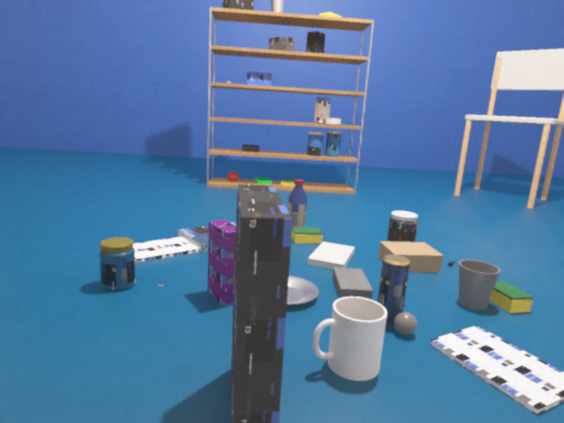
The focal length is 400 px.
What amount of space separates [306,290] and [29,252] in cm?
75.0

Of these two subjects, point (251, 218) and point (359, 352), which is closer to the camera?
point (251, 218)

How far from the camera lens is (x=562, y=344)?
77.5cm

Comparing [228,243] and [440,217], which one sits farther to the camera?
[440,217]

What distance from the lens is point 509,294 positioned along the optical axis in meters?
0.895

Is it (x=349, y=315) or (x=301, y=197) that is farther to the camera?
(x=301, y=197)

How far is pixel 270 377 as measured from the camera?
441mm

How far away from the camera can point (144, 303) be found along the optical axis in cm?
83.2

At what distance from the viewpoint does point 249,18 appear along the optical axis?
2.065 metres

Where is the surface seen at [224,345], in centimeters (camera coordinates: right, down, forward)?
(-10.1, 23.5, 70.3)

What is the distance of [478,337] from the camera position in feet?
2.503

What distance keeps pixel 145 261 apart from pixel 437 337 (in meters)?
0.730

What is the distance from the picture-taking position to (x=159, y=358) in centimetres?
65.5

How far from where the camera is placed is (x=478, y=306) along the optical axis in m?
0.895

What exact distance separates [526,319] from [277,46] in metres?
1.714

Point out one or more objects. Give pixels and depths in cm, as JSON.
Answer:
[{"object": "box", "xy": [352, 283], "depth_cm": 93.5}, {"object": "jar", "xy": [117, 263], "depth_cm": 86.0}, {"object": "ball", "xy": [405, 323], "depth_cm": 75.2}, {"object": "bottle", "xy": [298, 204], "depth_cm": 132.7}]

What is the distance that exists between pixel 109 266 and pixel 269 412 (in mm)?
551

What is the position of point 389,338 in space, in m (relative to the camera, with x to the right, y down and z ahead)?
(0.204, 0.241, 0.756)
